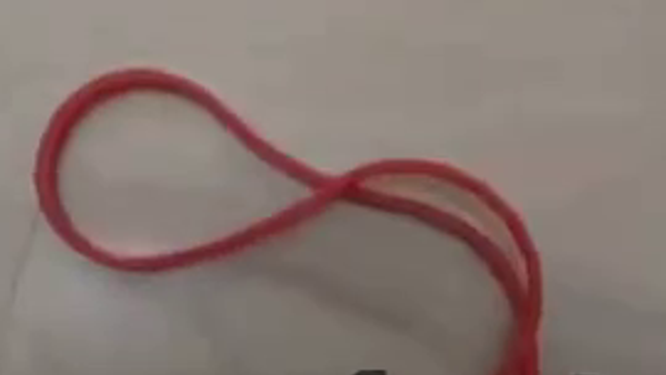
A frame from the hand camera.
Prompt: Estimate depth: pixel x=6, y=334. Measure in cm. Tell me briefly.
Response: Approximately 11.5 cm.

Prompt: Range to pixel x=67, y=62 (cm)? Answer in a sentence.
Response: The camera is 12.2 cm from pixel x=67, y=62.

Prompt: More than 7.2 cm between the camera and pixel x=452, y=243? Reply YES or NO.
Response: YES

